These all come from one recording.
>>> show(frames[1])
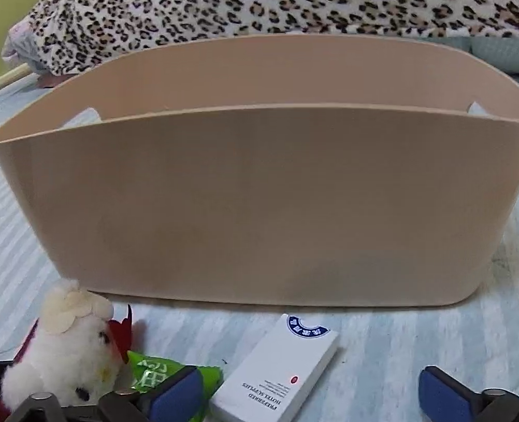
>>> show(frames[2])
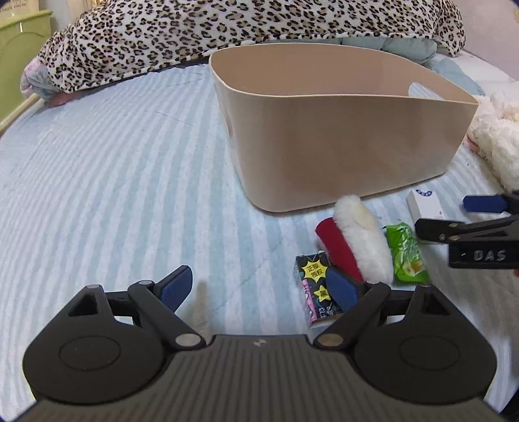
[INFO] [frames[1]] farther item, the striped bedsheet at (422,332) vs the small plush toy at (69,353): The striped bedsheet.
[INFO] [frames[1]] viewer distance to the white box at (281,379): 150 mm.
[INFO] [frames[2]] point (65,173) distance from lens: 275 mm.
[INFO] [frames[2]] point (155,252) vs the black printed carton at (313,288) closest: The black printed carton at (313,288).
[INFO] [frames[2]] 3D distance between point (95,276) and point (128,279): 38 mm.
